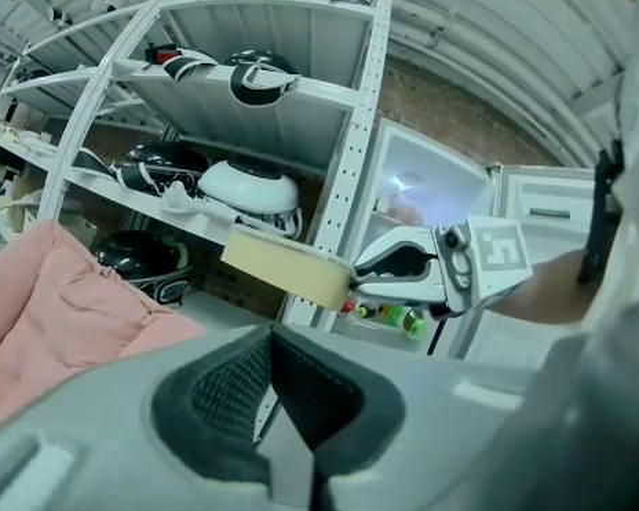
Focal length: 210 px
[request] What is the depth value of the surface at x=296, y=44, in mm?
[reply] 624 millimeters
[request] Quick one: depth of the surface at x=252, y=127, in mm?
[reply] 720 millimeters
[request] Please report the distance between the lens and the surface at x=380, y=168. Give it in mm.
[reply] 580 millimeters
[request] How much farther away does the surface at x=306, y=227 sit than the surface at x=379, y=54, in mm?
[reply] 648 millimeters
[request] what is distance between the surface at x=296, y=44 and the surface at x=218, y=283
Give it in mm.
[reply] 1269 millimeters
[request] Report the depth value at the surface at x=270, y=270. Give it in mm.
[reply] 217 millimeters
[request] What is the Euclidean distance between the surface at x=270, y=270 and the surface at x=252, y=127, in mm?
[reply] 768 millimeters
